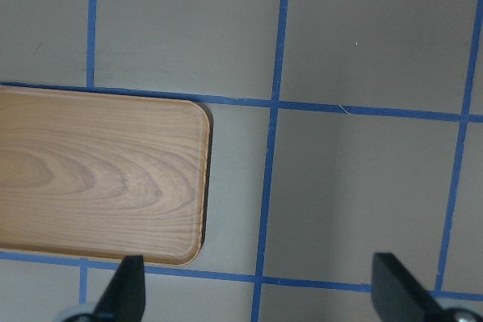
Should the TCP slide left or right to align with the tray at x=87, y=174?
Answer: Left, as far as I can tell.
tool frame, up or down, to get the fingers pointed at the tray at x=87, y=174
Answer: You'd move down.
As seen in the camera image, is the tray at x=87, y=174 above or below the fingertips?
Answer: In the camera image, the tray at x=87, y=174 is above the fingertips.
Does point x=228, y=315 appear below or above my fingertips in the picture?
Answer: In the picture, point x=228, y=315 is below the fingertips.
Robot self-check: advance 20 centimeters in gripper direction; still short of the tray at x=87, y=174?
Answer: yes
